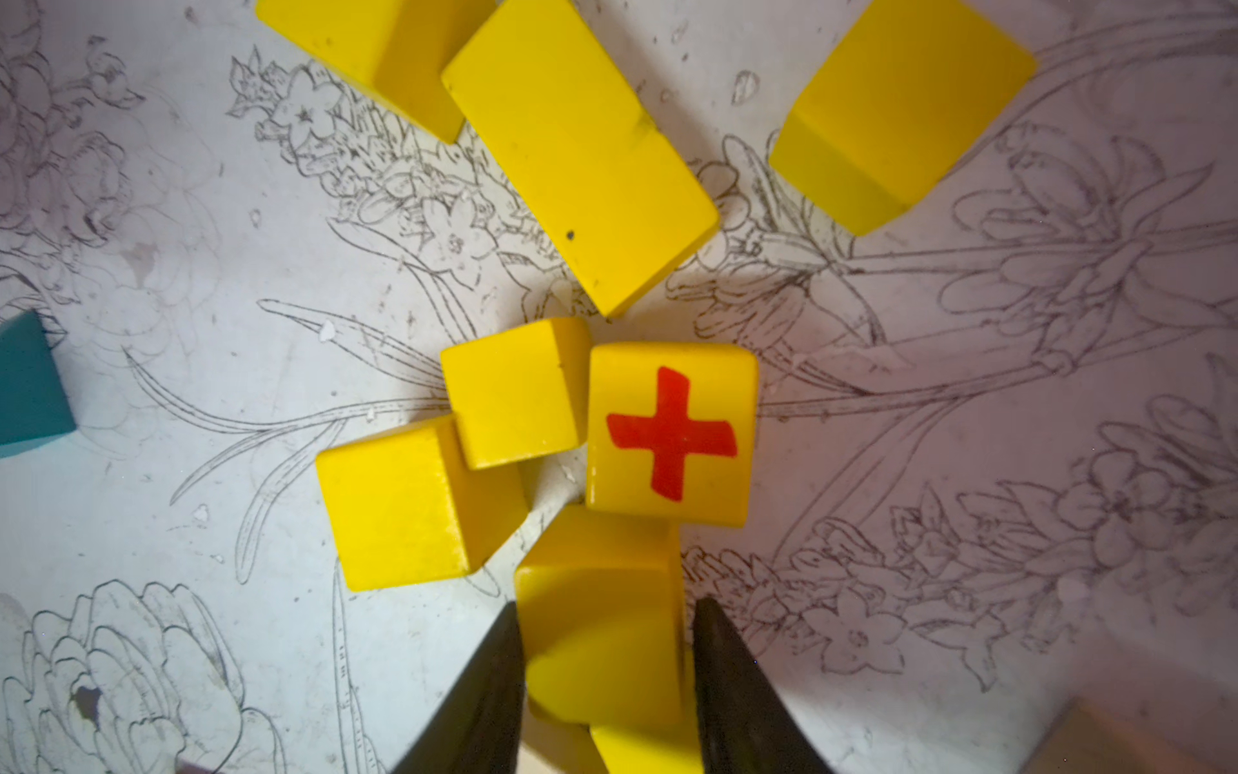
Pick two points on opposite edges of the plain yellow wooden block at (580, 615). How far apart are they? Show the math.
Actual size: about 3.1 cm
Endpoints: (518, 614), (682, 617)
Size in pixels = sqrt((682 - 518)^2 + (617 - 614)^2) = 164 px
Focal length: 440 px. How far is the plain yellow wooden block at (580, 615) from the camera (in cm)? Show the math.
Depth = focal length * actual size / size in pixels = 440 * 3.1 / 164 = 8.3 cm
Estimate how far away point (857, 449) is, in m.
0.10
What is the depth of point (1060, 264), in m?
0.09
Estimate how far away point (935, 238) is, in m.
0.09
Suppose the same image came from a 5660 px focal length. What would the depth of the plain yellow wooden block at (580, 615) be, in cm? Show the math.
Depth = focal length * actual size / size in pixels = 5660 * 3.1 / 164 = 107.0 cm
